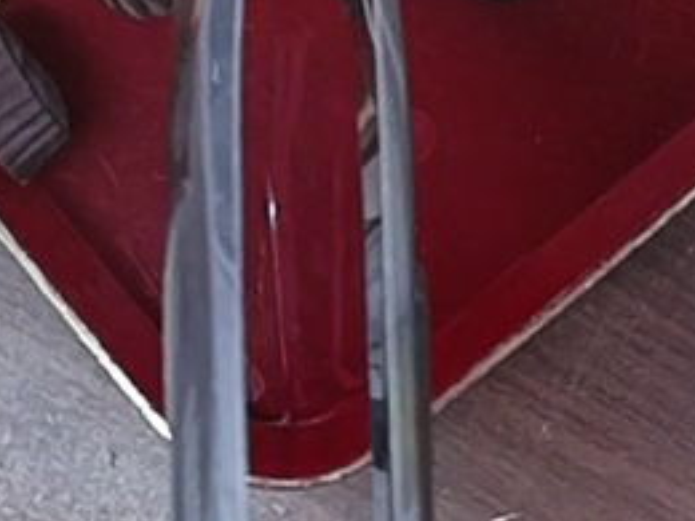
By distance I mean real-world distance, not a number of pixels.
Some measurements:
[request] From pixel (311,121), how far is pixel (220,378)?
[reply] 0.129 metres or so.
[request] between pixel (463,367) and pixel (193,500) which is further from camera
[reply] Pixel (463,367).
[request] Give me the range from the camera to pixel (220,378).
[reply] I'd say 0.065 metres.
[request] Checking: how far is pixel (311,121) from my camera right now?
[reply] Approximately 0.188 metres.
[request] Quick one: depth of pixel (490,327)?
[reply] Approximately 0.178 metres.
